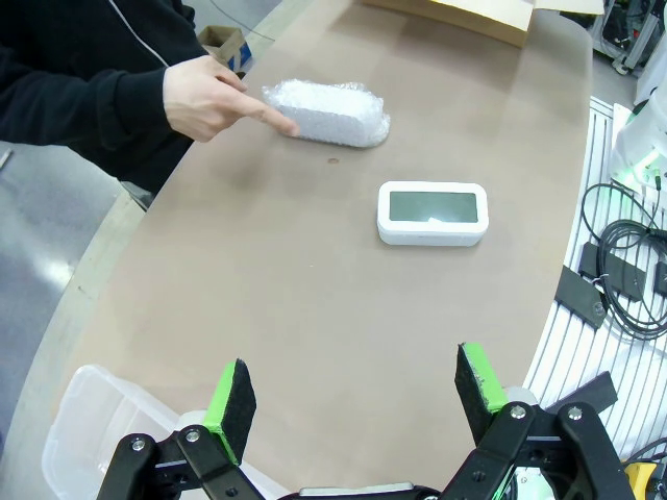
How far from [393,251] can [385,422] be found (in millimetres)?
215

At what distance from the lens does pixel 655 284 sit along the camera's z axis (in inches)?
21.02

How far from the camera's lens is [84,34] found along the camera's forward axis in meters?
0.405

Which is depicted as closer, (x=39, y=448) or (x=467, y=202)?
(x=467, y=202)

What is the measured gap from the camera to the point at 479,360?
4.94 inches

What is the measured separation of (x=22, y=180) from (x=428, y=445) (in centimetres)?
265.3

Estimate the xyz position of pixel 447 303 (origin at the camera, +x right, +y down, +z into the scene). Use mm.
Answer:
(143, 61, 452)

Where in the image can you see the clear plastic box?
[94, 426]

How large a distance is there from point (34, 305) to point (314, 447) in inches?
74.79

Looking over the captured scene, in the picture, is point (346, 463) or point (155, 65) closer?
point (346, 463)

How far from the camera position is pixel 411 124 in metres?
0.545

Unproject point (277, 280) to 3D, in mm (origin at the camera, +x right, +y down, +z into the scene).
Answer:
(-72, 35, 489)

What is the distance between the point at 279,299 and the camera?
1.576ft

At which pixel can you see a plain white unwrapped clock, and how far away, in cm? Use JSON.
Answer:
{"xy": [433, 213], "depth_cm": 44.4}

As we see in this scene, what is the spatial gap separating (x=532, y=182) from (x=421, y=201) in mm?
189

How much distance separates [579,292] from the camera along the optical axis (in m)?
0.552

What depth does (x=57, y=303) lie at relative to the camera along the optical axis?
150.8cm

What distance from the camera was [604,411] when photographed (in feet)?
1.602

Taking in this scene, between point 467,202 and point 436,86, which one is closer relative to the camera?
point 467,202

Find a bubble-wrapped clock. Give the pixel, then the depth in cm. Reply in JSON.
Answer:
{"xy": [324, 113], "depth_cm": 48.1}
